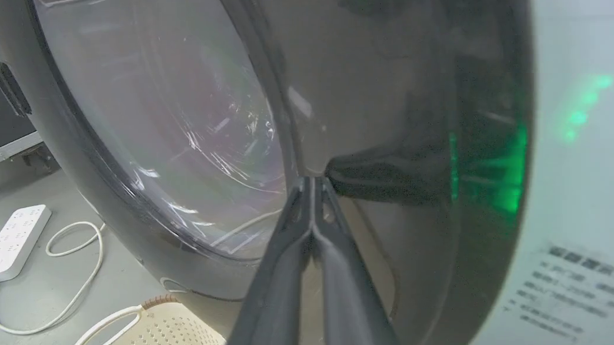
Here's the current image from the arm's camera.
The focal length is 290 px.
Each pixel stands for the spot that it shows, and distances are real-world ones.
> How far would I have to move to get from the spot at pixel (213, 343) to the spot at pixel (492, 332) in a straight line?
Roughly 44.8 centimeters in a straight line.
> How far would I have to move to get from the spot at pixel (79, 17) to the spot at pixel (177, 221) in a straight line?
Roughly 21.2 centimeters in a straight line.
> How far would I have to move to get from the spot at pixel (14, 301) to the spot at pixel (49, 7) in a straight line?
Roughly 71.7 centimeters in a straight line.
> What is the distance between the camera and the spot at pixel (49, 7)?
It's about 24.0 centimeters away.
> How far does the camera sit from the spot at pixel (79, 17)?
About 24.4 centimeters from the camera.
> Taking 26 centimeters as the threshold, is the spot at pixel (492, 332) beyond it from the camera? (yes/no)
No.
